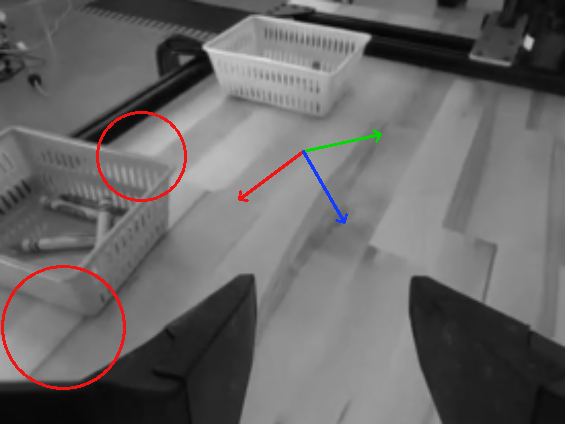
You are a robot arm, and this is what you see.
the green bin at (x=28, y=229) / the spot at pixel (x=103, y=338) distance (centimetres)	12.7
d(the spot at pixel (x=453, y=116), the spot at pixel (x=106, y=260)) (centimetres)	36.6
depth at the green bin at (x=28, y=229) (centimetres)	33.4
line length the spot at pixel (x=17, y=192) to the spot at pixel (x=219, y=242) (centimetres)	17.0
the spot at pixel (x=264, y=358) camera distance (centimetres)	25.3
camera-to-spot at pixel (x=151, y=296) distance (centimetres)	28.8
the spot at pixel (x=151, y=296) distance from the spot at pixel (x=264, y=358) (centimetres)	9.0
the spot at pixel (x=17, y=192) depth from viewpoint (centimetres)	34.5
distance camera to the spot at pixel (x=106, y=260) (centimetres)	26.1
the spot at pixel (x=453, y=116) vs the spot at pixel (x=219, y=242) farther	spot at pixel (x=453, y=116)
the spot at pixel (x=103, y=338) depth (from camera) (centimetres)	26.6
